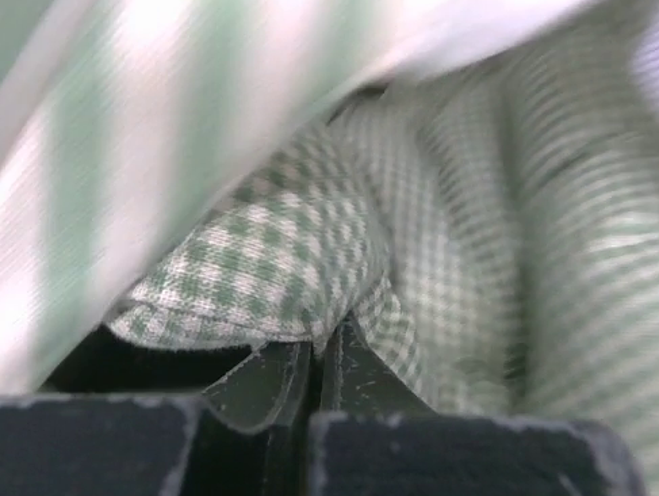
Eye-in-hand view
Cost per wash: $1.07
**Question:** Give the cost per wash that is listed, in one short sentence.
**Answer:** The cost per wash is $1.07.

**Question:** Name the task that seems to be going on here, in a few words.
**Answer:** Gripping or handling fabric.

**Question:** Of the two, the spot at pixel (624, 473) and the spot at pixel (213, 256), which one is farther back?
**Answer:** the spot at pixel (213, 256)

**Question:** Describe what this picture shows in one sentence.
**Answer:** A blurry close-up shows dark gripper fingers at the bottom edge against green-and-white checked fabric, with striped fabric at the upper left.

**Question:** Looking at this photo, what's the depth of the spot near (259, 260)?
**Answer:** Looks like 11.2 cm.

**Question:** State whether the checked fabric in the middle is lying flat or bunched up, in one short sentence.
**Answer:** The checked fabric is bunched up in folds.

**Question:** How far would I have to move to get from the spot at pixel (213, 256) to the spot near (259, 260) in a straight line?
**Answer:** About 1.0 cm.

